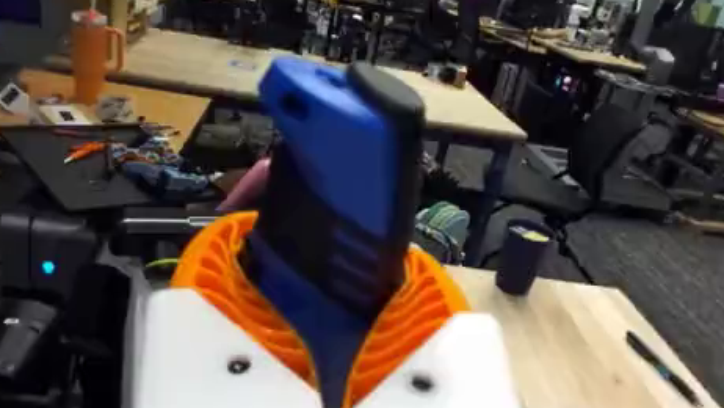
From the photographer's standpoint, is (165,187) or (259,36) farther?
(259,36)

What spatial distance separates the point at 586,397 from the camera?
2.362 ft

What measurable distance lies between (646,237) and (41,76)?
303.0 cm

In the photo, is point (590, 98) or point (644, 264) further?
point (590, 98)

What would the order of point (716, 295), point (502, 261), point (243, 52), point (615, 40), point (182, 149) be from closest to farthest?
point (502, 261), point (182, 149), point (243, 52), point (716, 295), point (615, 40)

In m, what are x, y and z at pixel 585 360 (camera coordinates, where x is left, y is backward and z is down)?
(-0.302, -0.794, 0.212)

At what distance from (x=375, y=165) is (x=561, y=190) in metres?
2.294

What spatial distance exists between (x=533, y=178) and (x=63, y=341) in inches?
88.83

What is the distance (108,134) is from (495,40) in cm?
355.6

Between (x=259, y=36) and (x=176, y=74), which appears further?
(x=259, y=36)

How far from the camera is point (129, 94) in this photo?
1.685m

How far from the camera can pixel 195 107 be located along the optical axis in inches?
66.98

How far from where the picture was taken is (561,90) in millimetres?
3679

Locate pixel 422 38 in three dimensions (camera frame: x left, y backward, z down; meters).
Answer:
(-0.480, -4.633, -1.330)

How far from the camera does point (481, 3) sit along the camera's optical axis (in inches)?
178.99

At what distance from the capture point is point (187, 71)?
1.947m

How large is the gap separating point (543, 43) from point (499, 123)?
7.192 feet

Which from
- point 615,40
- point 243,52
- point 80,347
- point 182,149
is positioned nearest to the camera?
point 80,347

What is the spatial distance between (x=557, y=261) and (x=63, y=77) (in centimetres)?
212.8

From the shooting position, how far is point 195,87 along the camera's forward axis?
1828 mm

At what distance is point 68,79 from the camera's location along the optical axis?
172.9 cm

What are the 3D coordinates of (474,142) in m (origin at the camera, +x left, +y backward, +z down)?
(-0.376, -1.956, -0.209)

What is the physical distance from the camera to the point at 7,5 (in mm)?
1576
